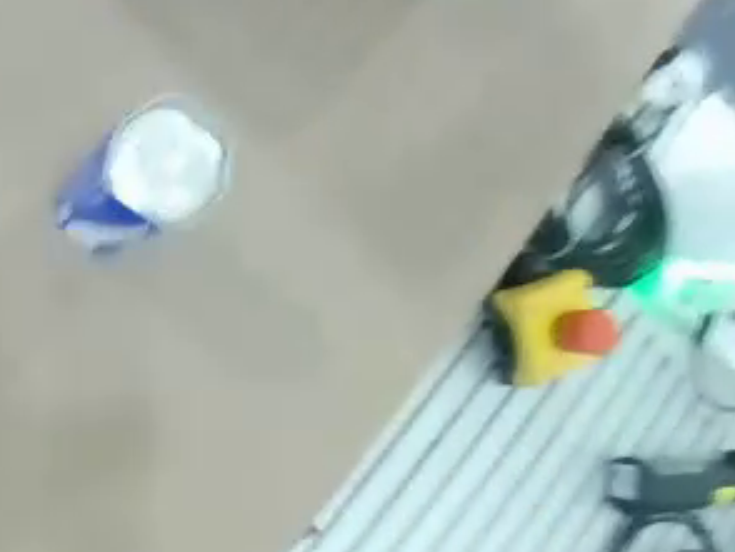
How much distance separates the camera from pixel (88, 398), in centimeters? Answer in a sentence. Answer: The distance between the lens and pixel (88, 398) is 45.6 cm.
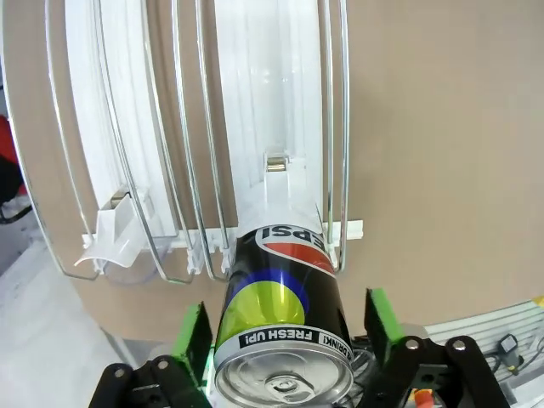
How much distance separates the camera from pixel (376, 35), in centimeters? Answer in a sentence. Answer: The distance between the lens and pixel (376, 35) is 17.6 cm.
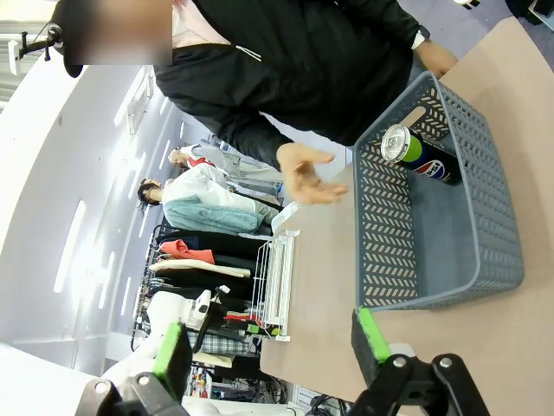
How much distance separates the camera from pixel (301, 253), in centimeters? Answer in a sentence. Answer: The distance between the lens and pixel (301, 253) is 104.4 cm.
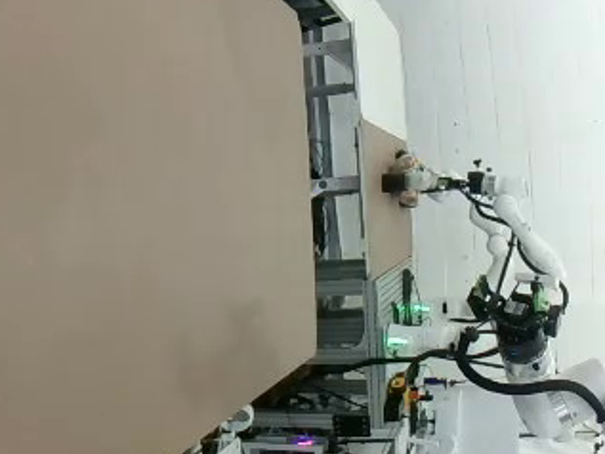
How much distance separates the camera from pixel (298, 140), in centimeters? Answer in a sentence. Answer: The distance between the lens and pixel (298, 140) is 112.5 cm.
